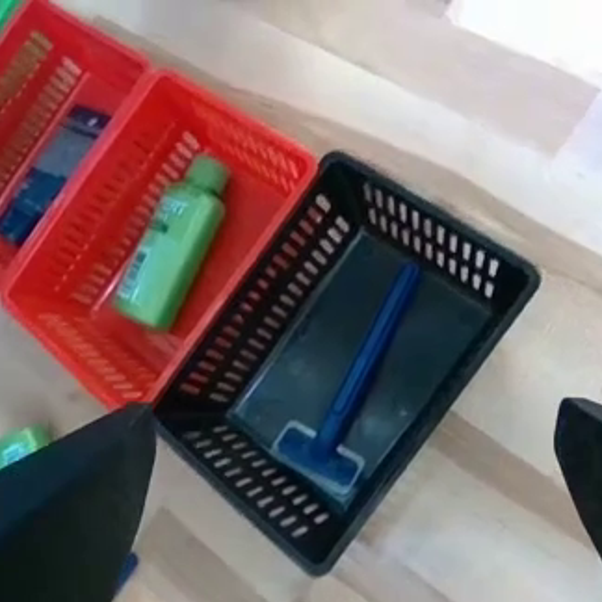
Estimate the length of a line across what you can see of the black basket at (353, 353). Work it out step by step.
Physical size ≈ 15.5 cm
Edges: (227, 500), (441, 208)
Apparent size = √((441 - 227)² + (500 - 208)²) = 362 px
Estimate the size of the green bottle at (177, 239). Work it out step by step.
Physical size ≈ 9.9 cm
Edges: (136, 322), (217, 161)
Apparent size = √((217 - 136)² + (322 - 161)²) = 180 px
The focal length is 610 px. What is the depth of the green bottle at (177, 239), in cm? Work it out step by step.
Depth = focal length × physical size / apparent size = 610 × 9.9 / 180 = 33.5 cm
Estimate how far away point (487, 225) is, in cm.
30.6
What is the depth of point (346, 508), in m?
0.290
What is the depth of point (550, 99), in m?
0.307
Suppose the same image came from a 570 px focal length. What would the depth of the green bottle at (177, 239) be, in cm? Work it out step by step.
Depth = focal length × physical size / apparent size = 570 × 9.9 / 180 = 31.4 cm
